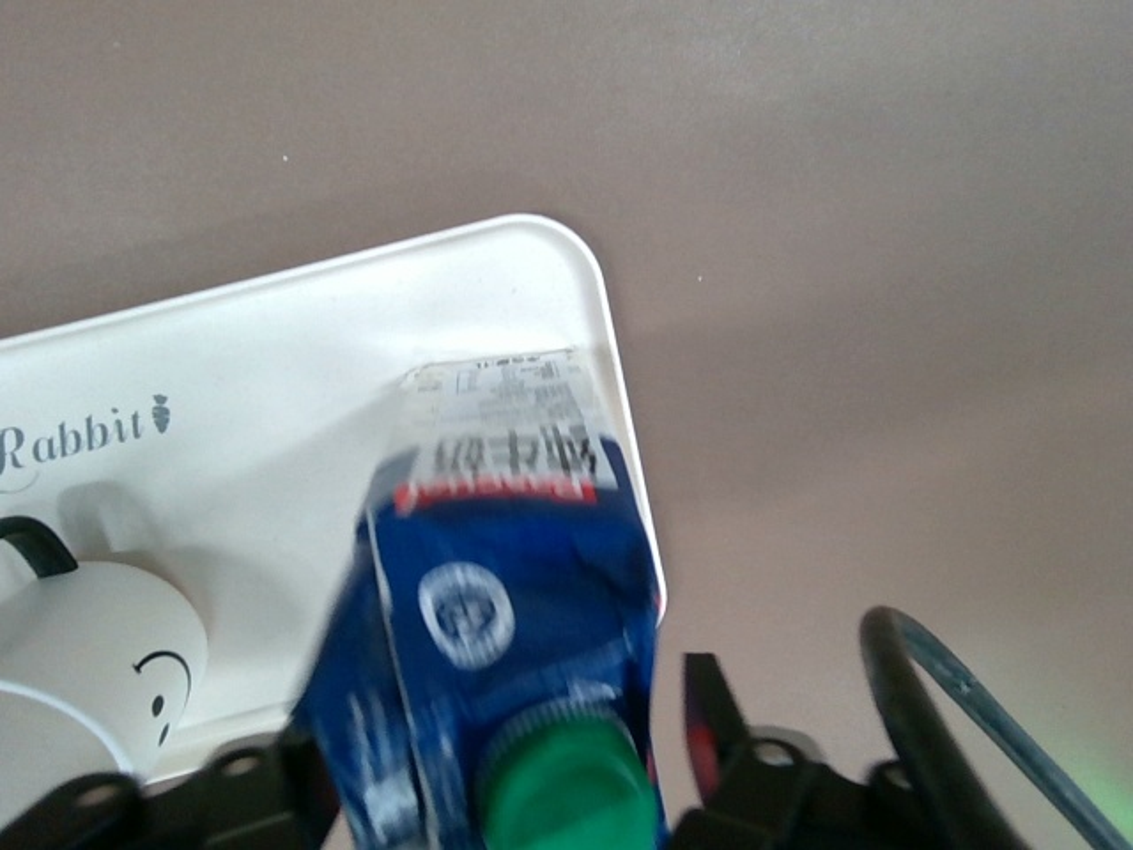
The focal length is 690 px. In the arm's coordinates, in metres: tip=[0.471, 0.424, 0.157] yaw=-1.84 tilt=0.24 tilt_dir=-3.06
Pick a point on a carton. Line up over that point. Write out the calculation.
Carton: at (503, 730)
Spot straight below the gripper: (513, 445)
Gap right in the image ≈ -0.004 m
Gap up in the image ≈ 0.026 m (as if seen from straight overhead; perspective puts the point's pixel below the landing spot)
Image right, in the arm's axes = (cos(yaw), sin(yaw)) = (cos(-1.84), sin(-1.84)) = (-0.266, -0.964)
Image up, in the arm's axes = (-sin(yaw), cos(yaw)) = (0.964, -0.266)
Move = gap right * image right + gap up * image up = -0.004 * (-0.266, -0.964) + 0.026 * (0.964, -0.266) = (0.026, -0.003) m
Target = tip + move = (0.471, 0.424) + (0.026, -0.003) = (0.497, 0.421) m
Distance to move = sqrt(0.026^2 + (-0.003)^2) = 0.026 m
Already lined up (within 0.02 m)? 0.026 >= 0.02, so no
